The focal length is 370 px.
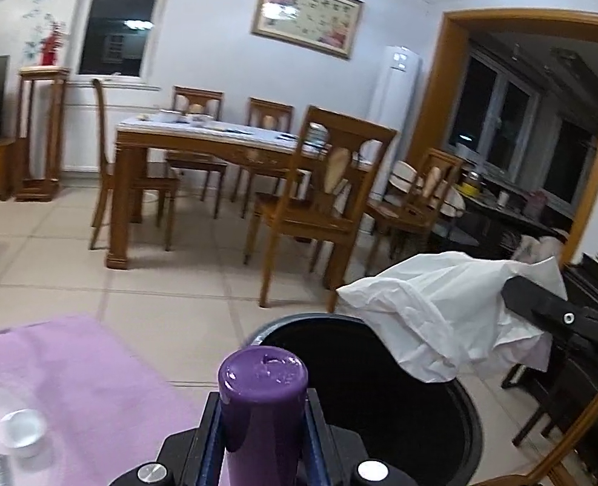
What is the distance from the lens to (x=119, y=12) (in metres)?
2.677

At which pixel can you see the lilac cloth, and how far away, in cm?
(126, 385), 27.7 cm

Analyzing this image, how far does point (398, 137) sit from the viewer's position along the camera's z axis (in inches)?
144.07

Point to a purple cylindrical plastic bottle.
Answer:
[263,422]

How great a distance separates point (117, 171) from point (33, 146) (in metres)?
1.718

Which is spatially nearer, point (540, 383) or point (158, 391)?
point (158, 391)

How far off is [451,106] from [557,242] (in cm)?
195.4

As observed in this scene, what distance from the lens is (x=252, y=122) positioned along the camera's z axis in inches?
133.01

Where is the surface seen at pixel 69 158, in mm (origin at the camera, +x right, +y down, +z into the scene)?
(-2041, -863, 2908)

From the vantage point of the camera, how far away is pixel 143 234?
2337 millimetres

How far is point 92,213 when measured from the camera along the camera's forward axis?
2.497 meters

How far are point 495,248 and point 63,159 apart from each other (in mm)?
3976

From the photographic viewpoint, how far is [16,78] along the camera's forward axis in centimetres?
235.3

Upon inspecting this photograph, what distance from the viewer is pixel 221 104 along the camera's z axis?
3.156 metres

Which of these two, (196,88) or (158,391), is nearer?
(158,391)

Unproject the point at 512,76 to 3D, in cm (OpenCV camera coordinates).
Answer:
(279.1, -229.1, 398.5)

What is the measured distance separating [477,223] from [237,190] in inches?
83.95

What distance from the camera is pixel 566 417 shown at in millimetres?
1355

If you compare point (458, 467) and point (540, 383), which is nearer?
point (458, 467)
